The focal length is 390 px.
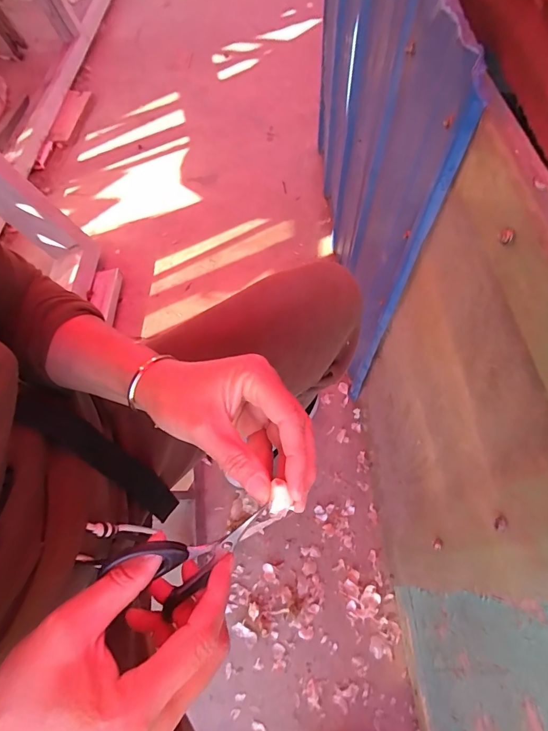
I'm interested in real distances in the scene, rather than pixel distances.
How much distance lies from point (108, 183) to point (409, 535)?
1.404 meters

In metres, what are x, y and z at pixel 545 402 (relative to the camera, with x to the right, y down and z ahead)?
(0.187, 0.025, 0.262)

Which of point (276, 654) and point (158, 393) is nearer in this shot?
point (158, 393)

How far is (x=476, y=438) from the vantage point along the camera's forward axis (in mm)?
360

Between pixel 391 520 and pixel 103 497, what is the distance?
0.505 metres

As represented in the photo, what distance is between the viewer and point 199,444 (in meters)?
0.254

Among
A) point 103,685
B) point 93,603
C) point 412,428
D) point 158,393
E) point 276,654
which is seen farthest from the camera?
point 276,654

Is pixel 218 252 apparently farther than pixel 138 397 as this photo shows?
Yes

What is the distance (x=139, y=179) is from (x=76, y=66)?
2.703 ft

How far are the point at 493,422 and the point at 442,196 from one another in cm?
22.4

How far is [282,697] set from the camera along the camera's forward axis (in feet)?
2.084

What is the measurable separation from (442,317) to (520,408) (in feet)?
0.475

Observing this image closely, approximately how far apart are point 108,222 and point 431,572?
1239mm

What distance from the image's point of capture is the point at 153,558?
0.230 metres

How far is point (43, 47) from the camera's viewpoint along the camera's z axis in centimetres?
174.0

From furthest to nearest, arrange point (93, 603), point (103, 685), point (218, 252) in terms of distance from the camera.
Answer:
1. point (218, 252)
2. point (93, 603)
3. point (103, 685)

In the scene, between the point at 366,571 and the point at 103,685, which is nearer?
the point at 103,685

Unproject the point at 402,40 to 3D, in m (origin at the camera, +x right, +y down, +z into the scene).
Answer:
(0.167, -0.419, 0.490)

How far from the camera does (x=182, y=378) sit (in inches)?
10.73

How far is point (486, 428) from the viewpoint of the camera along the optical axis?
0.341 meters

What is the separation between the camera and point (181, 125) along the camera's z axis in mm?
1399

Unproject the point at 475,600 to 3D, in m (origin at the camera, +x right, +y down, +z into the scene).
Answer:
(0.209, 0.243, 0.400)

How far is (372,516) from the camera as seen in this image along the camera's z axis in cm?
75.2
